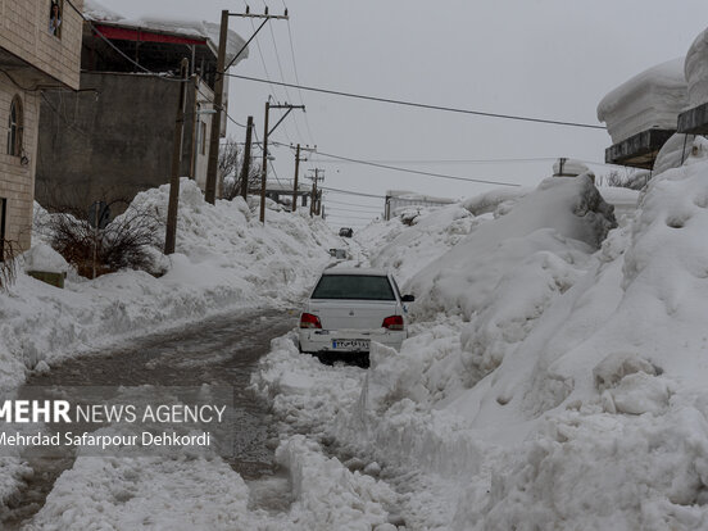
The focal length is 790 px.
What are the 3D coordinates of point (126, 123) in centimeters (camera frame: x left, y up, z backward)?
(1080, 672, -3743)

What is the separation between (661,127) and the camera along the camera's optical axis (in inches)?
591

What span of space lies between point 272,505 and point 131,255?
1611 centimetres

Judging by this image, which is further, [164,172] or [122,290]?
[164,172]

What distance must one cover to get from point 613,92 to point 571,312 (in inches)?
410

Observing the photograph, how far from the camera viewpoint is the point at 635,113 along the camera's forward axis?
51.8ft

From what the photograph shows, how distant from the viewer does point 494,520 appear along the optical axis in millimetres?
4320

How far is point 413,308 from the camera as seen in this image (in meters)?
14.5

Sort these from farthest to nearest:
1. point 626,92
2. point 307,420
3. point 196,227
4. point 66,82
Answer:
point 196,227 > point 66,82 > point 626,92 > point 307,420

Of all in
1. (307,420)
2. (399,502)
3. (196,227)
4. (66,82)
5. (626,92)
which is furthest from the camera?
(196,227)

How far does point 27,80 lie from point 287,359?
12309mm

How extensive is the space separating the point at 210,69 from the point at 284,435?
38.2 m

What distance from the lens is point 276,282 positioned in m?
31.3

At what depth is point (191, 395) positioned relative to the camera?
956 centimetres

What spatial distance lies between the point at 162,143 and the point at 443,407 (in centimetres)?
3221

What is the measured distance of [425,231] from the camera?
1640 inches

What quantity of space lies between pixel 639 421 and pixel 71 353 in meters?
9.92

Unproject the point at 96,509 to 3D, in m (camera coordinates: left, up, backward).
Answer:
(1.71, -1.62, -5.24)

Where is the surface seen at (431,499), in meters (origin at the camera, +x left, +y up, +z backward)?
(-0.55, -1.67, -5.65)

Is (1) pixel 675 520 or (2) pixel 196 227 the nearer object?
(1) pixel 675 520

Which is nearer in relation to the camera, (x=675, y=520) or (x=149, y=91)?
(x=675, y=520)

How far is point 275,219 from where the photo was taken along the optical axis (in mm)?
53388

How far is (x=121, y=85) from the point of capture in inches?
1469
